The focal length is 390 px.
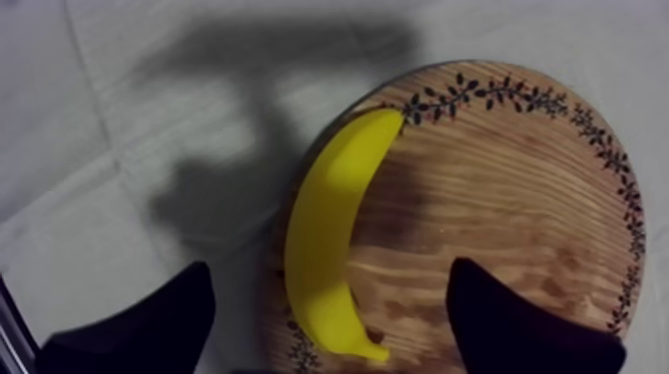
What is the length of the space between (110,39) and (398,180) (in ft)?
0.677

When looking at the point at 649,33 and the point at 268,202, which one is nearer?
the point at 268,202

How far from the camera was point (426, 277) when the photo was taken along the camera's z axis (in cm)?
23.4

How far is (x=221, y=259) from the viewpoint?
0.713ft

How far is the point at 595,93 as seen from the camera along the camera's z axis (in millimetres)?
248

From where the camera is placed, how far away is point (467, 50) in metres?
0.232

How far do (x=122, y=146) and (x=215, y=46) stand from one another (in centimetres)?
8.3

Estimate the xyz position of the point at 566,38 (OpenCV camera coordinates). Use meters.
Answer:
(0.167, -0.114, 0.242)

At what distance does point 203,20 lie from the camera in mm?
210

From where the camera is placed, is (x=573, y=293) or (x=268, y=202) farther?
(x=573, y=293)

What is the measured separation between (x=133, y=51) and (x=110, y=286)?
0.492 ft

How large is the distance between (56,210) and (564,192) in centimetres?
34.8

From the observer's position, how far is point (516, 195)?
239mm

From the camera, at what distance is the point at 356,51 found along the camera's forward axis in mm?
223

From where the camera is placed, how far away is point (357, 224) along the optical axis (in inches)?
8.93

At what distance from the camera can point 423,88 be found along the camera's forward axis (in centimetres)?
22.2

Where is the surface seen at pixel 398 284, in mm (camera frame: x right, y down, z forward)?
(32, 59, 232)

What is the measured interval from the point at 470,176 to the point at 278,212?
12.0 centimetres

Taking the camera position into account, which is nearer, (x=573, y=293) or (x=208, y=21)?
(x=208, y=21)

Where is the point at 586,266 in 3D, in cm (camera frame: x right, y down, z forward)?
(18.4, 5.9, 25.0)

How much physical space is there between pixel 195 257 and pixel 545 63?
10.52 inches
